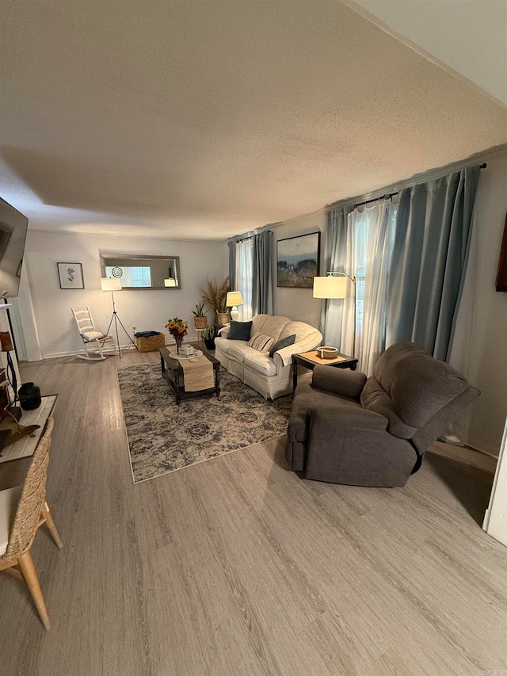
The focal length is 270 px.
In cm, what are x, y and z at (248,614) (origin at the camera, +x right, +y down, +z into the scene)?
(-2, 127, 126)

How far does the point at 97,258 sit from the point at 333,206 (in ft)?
14.9

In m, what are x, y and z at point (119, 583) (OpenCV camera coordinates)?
(-0.67, 1.23, 1.38)

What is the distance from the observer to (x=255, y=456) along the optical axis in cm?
238

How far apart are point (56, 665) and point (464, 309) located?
10.4 ft

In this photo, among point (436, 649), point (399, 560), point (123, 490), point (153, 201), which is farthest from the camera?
point (153, 201)

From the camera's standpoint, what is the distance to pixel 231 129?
65.7 inches

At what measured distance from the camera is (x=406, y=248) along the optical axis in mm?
2619

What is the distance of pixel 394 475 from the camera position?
1.90 metres

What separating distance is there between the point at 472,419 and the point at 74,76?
351cm

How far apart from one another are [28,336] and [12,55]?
16.6 feet

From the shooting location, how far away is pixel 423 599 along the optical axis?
1.31 meters

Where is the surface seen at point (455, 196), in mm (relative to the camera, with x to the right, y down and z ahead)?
(1665, -1167, 2260)

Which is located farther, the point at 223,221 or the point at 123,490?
the point at 223,221

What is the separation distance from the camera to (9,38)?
1.02 m

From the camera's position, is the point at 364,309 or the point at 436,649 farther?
the point at 364,309

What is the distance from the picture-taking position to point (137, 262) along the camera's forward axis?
228 inches

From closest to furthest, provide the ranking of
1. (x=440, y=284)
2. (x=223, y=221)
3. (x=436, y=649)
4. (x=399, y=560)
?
(x=436, y=649) < (x=399, y=560) < (x=440, y=284) < (x=223, y=221)

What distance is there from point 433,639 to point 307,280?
11.6 ft

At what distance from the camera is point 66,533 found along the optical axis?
1.66m

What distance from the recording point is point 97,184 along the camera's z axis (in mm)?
2613

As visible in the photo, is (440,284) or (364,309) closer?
(440,284)

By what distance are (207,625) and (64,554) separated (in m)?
0.91
